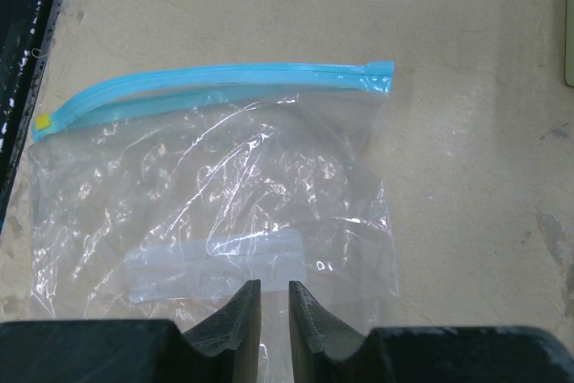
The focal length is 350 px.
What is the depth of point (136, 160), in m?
0.249
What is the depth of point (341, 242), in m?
0.229
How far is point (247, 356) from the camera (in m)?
0.082
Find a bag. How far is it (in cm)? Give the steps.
Pixel: (205, 190)
Endpoints: (33, 228), (389, 223)
Size in pixels = sqrt((389 - 33)^2 + (228 - 223)^2) = 356 px
Physical size ≈ 25.2 cm
Distance from the camera = focal length * physical size / size in pixels = 350 * 25.2 / 356 = 24.8 cm
